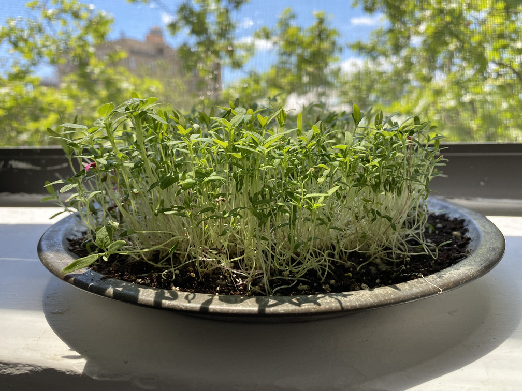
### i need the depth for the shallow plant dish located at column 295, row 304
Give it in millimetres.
249 mm

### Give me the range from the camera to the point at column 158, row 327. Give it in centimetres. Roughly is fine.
28 cm

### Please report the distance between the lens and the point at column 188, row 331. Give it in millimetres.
279 mm

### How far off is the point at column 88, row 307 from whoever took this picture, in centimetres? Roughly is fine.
30 cm

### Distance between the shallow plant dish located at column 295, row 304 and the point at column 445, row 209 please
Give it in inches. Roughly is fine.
7 in

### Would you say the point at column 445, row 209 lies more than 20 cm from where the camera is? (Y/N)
Y

